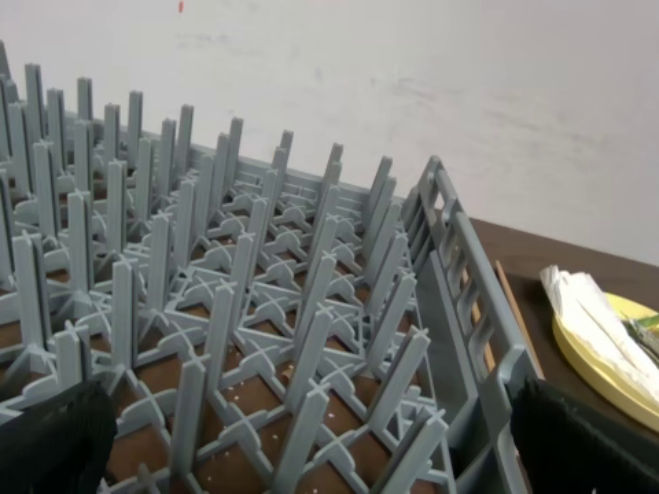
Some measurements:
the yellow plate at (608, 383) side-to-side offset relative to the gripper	right by 24.3 centimetres
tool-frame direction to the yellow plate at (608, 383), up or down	down
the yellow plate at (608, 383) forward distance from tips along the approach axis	20.2 centimetres
